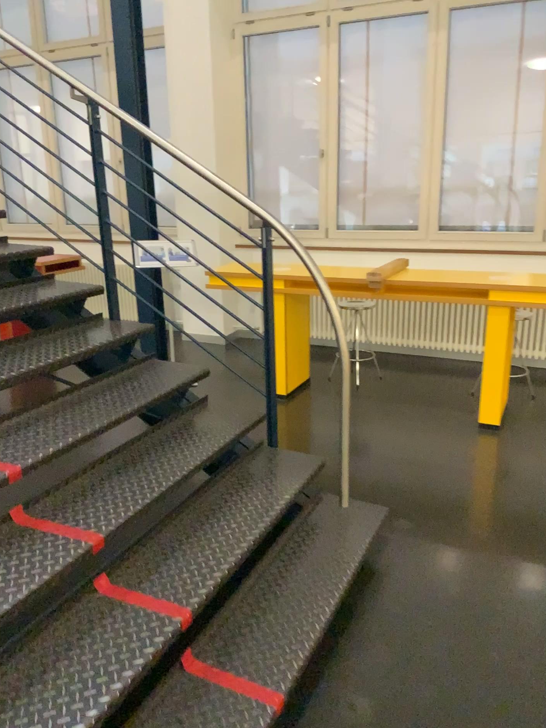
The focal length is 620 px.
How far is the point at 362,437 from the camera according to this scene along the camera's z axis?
3.69 metres

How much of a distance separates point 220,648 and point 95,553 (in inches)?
21.5

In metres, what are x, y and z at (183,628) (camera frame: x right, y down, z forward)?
(-0.25, 0.73, 1.72)

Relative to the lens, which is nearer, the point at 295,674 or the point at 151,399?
the point at 295,674

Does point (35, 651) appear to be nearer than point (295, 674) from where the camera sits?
Yes

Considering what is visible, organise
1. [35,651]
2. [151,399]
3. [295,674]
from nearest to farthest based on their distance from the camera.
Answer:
[35,651] → [295,674] → [151,399]

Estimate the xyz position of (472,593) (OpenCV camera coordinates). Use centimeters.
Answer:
(75, 86, 232)

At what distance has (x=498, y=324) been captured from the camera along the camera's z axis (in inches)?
140

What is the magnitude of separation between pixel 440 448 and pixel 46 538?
2.37 metres

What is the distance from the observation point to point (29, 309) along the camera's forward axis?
2.92 metres

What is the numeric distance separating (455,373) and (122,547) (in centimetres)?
326

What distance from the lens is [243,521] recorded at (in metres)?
2.21

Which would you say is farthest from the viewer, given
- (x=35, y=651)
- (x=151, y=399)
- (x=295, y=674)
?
(x=151, y=399)

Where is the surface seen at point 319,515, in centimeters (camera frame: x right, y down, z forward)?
(20, 64, 262)

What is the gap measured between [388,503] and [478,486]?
0.49m

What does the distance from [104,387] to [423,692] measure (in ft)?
5.22

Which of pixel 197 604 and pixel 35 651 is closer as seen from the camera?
pixel 35 651

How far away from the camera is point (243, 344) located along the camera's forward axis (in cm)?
283

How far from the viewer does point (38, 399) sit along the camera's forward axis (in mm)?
2354

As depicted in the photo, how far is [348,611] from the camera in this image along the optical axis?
2.22m

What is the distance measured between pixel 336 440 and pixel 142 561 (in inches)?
71.1

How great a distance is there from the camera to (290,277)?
4.22 m

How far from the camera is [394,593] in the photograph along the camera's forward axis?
2.32 meters
